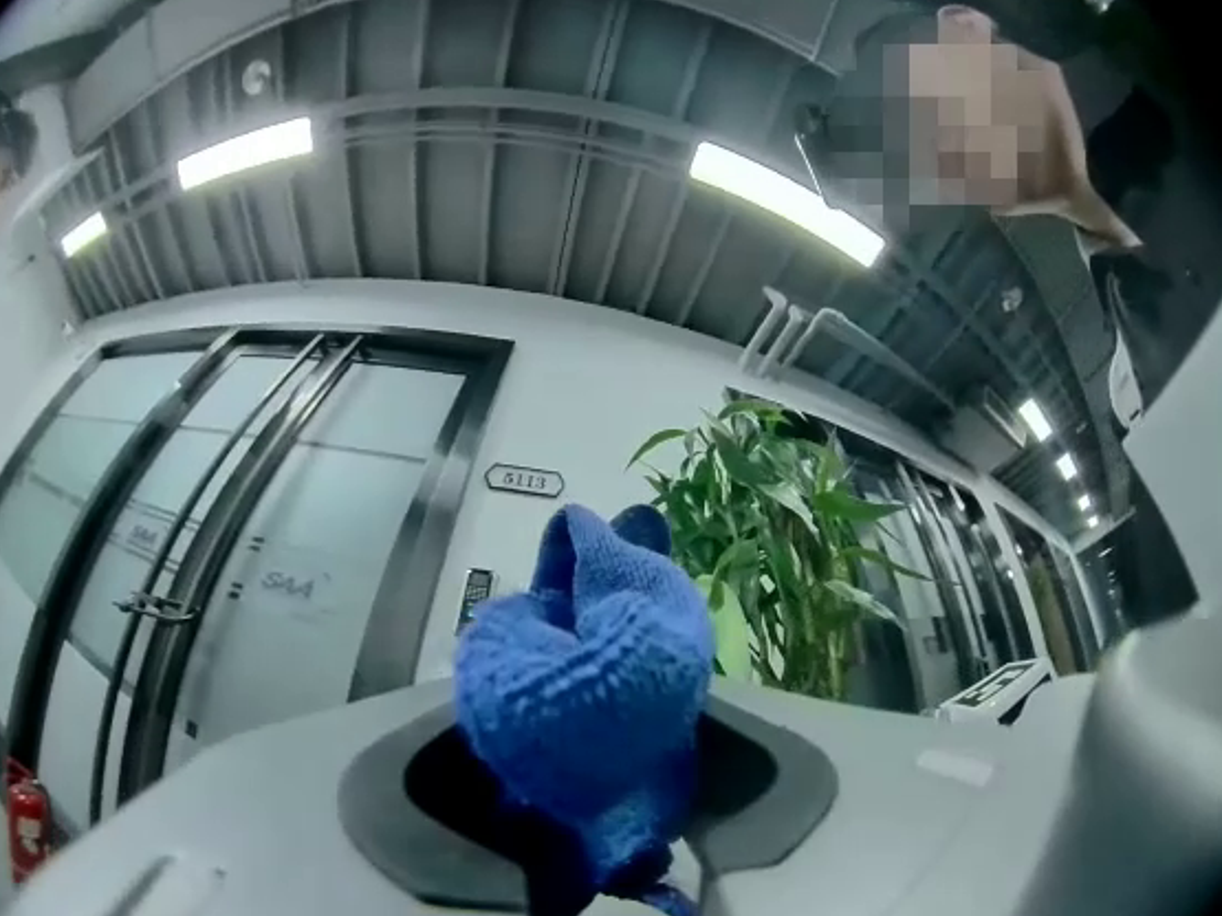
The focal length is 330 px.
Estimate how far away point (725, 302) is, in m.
1.918
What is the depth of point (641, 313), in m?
2.033
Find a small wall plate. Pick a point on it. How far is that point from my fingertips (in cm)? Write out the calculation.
Where the fingertips would meet: at (603, 657), depth ≈ 11.0 cm
Small wall plate: at (520, 481), depth ≈ 110.4 cm
Forward = object depth − fingertip depth = 110.4 − 11.0 = 99.4 cm
Right of the fingertips ≈ -20.9 cm
Down from the fingertips ≈ -13.4 cm
Distance = √(forward² + right² + down²) = √(99.4² + (-20.9)² + (-13.4)²) = 102.5 cm
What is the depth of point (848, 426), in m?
1.897
